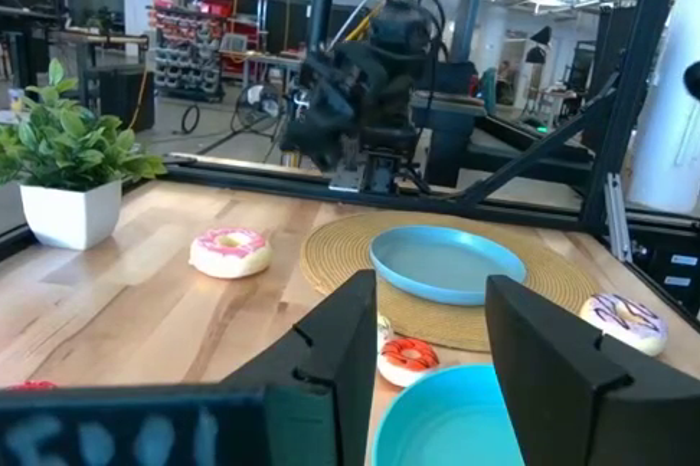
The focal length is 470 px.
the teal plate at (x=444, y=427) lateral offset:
Right by 2.1 cm
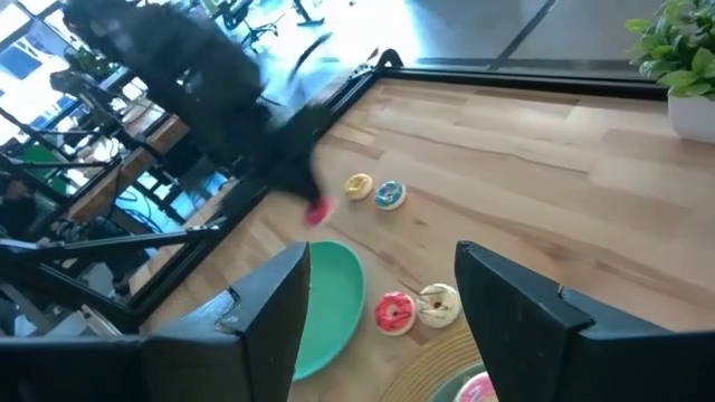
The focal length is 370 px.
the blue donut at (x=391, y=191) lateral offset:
Right by 4.2 cm
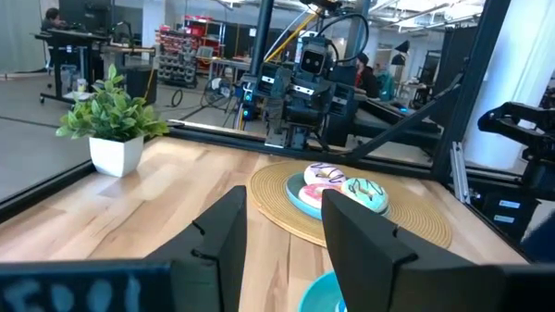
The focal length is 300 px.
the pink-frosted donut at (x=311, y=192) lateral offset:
Right by 6.8 cm
